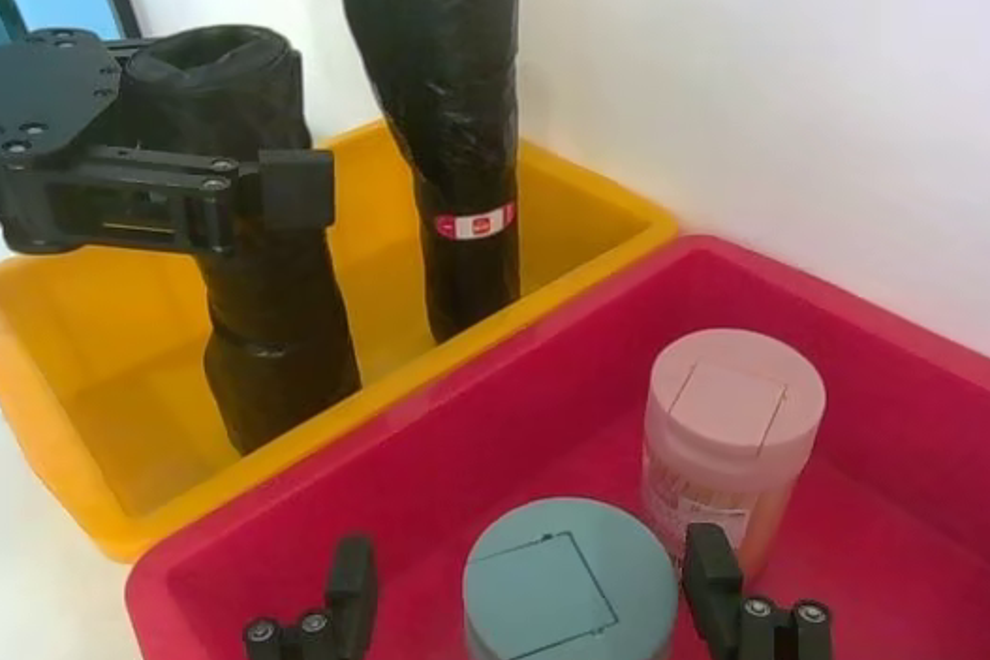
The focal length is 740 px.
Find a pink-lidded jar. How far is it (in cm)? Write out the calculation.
Pixel: (731, 418)
Edges: (643, 435), (806, 463)
Apparent size = sqrt((806 - 643)^2 + (463 - 435)^2) = 165 px
True size: about 4.5 cm
Depth = focal length * true size / apparent size = 740 * 4.5 / 165 = 20.2 cm
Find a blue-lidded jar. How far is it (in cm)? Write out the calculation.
Pixel: (570, 606)
Edges: (464, 599), (677, 599)
Apparent size = 677 - 464 = 213 px
True size: about 4.7 cm
Depth = focal length * true size / apparent size = 740 * 4.7 / 213 = 16.3 cm
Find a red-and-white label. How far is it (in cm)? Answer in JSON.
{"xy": [476, 224], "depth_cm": 29.1}
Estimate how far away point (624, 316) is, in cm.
27.5
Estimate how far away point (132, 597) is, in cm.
18.4
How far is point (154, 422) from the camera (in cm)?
32.5
